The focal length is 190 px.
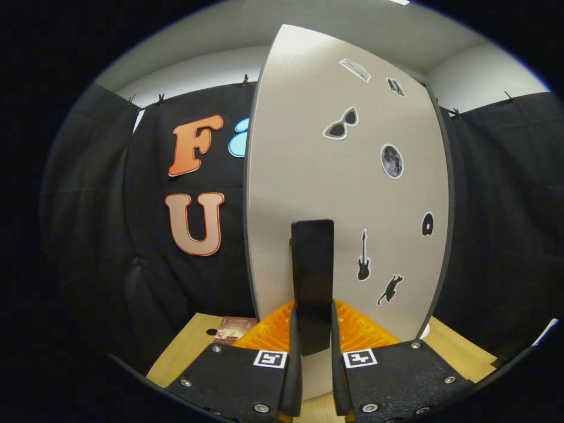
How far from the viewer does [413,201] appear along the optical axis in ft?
0.672

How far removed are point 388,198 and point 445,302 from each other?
1.269 metres

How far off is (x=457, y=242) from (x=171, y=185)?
1609 millimetres

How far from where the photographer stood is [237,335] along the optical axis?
569 mm

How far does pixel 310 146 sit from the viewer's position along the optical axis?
164 mm

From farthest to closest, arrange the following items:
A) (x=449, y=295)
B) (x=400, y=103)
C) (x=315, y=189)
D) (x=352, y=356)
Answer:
(x=449, y=295)
(x=400, y=103)
(x=315, y=189)
(x=352, y=356)

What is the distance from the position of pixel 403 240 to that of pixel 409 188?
3.12 inches

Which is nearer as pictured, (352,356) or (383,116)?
(352,356)

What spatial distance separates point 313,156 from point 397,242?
157 mm

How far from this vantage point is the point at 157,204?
77.9cm

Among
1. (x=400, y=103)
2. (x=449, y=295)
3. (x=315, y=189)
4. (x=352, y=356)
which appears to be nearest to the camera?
(x=352, y=356)

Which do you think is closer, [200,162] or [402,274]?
[402,274]

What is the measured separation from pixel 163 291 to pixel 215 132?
0.957 metres

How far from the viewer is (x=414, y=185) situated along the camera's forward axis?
20.4cm

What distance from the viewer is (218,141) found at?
2.569 feet

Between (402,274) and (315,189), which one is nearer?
(315,189)

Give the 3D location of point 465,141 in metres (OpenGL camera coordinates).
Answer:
(1.195, 0.566, -0.723)

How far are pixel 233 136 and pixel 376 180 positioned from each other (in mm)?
773

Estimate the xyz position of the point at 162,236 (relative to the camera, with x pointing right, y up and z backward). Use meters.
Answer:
(-0.594, -0.130, -0.783)

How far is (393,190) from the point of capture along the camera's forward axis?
0.632 ft

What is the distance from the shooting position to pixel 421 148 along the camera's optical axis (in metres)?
0.211

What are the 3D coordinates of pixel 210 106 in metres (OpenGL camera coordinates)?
(-0.393, 0.602, -0.779)

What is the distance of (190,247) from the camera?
77.5cm
